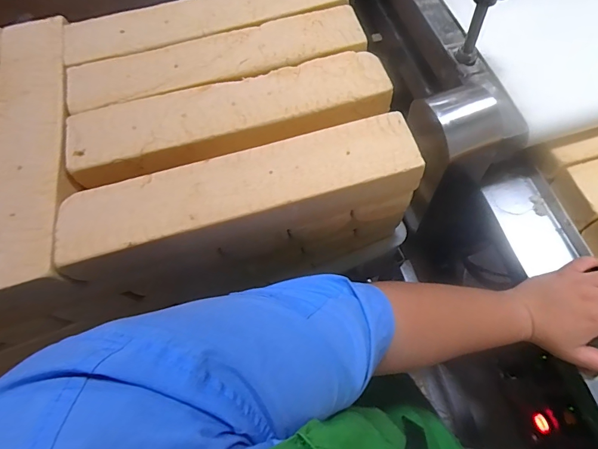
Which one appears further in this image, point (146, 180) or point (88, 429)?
point (146, 180)

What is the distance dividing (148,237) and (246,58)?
0.789ft

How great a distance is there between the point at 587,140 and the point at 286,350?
0.521 metres

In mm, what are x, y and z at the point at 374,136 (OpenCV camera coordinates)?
(81, -94, 392)

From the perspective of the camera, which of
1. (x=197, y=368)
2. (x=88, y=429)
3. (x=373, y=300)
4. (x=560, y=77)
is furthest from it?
(x=560, y=77)

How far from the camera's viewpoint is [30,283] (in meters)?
0.368

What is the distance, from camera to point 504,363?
1.010m

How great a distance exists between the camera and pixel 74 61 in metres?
0.479

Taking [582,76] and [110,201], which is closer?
[110,201]

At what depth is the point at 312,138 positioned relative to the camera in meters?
0.400

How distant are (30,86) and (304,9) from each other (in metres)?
0.334

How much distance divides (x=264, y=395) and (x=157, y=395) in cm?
6.8

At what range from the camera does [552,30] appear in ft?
1.949

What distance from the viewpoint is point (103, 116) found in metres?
0.439

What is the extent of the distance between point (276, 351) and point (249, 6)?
435 mm

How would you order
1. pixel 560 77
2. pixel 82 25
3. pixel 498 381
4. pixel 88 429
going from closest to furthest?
pixel 88 429 → pixel 82 25 → pixel 560 77 → pixel 498 381

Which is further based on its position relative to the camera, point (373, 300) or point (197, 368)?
point (373, 300)

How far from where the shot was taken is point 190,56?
0.462 meters

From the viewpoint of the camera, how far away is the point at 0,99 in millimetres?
463

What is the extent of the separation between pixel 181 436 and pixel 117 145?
0.318 metres

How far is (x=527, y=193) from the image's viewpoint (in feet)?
1.734

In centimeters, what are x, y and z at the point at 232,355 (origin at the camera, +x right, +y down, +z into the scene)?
(-3.7, 7.4, 23.2)

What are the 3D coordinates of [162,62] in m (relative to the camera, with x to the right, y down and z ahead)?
(-0.161, -0.195, 0.460)
